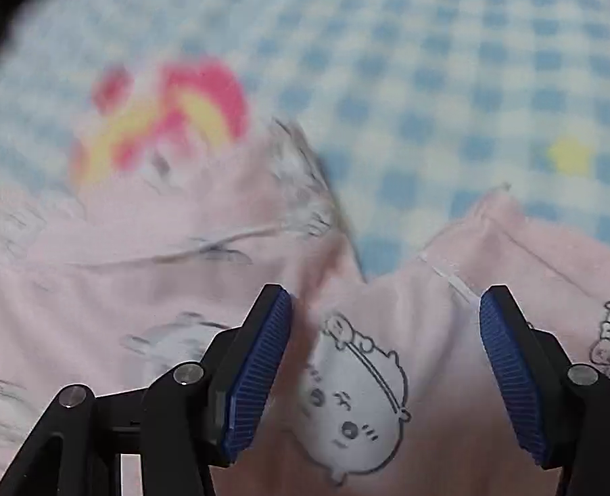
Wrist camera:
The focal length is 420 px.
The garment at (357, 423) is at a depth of 11.0 centimeters.
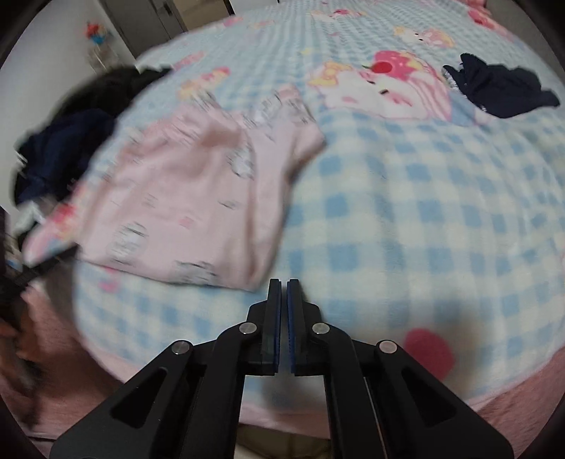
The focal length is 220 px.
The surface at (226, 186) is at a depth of 16.2 centimeters.
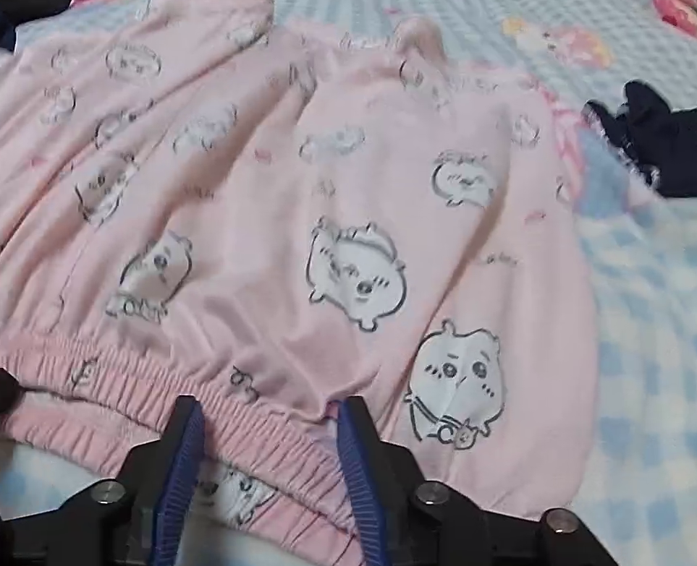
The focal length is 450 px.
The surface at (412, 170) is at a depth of 18.6 centimeters.
